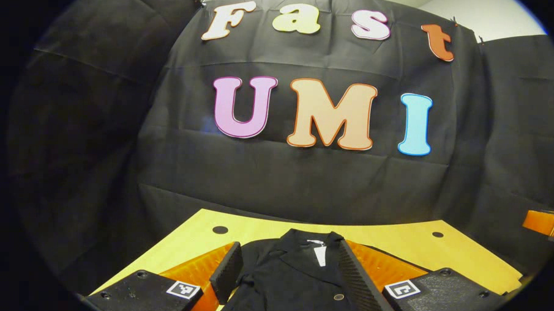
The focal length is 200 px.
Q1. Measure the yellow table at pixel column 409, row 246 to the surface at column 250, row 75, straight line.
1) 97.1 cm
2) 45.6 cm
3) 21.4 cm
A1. 1

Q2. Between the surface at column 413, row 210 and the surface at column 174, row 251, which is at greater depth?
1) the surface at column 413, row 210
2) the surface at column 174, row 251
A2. 1

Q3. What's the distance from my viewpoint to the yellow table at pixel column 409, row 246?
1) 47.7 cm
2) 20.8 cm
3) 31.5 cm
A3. 1

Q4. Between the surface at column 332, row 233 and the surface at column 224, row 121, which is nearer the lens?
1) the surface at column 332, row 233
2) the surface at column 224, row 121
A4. 1

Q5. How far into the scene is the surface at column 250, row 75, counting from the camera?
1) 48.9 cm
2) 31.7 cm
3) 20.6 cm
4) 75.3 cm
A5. 4

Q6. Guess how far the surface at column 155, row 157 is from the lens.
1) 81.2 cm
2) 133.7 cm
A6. 1

